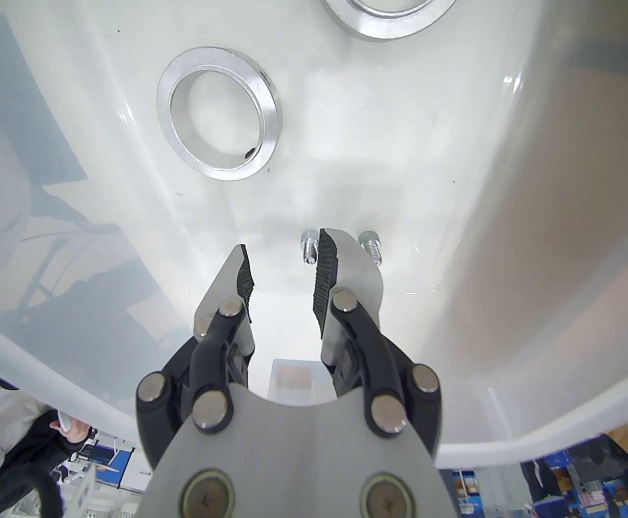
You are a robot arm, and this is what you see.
Which is nearest the camera out of the point at <66, 405> and the point at <478, 427>? the point at <66, 405>
Which of the point at <452, 98> and the point at <204, 205> is at the front, depth-wise? the point at <452, 98>
Compared with the point at <115, 492>, is the point at <360, 18> closer to the camera? Reply YES or NO. YES
Tell me how far into the scene the point at <423, 208> sits, measured from the camera. 12.6cm
